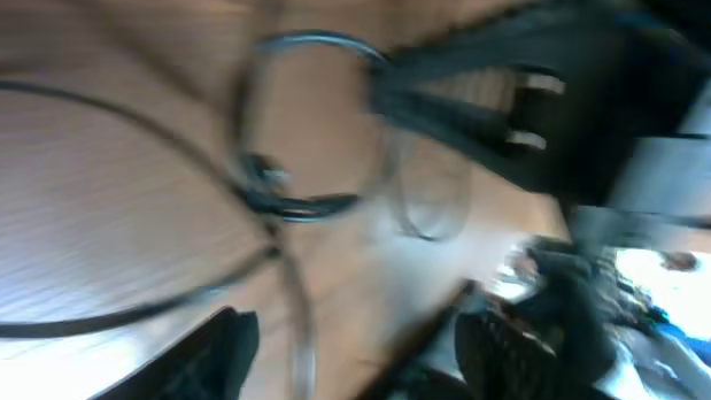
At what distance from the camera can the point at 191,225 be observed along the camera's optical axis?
0.24m

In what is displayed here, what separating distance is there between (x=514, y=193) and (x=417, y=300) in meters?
0.37

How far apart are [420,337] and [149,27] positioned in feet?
1.45

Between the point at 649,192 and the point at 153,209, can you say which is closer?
the point at 649,192

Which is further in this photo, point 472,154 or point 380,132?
point 380,132

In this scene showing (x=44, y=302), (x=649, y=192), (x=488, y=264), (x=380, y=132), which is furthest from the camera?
(x=488, y=264)

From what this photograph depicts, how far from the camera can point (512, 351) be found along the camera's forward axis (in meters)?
0.07

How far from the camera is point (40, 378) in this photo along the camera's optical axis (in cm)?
19.1

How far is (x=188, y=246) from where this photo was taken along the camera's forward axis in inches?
9.61

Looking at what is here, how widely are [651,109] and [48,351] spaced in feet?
0.92

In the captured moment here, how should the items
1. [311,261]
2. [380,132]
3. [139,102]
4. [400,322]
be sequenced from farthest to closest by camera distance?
1. [400,322]
2. [380,132]
3. [311,261]
4. [139,102]

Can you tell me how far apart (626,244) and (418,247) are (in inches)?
13.79

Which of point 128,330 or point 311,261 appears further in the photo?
point 311,261

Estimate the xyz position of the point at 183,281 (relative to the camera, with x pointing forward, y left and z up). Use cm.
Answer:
(24.3, 11.2, -5.3)

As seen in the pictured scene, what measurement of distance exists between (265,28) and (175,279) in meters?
0.19

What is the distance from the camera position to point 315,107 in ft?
1.04

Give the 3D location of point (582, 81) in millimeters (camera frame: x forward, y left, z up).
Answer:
(113, -70, 37)

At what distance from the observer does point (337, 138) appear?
34.1 centimetres

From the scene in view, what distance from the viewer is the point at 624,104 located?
4.40 inches

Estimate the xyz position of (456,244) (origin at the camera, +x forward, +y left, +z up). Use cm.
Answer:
(54.7, -14.9, -6.5)

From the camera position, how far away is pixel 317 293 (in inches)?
13.32

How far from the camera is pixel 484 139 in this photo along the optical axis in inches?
5.58

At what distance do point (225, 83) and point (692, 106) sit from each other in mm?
244
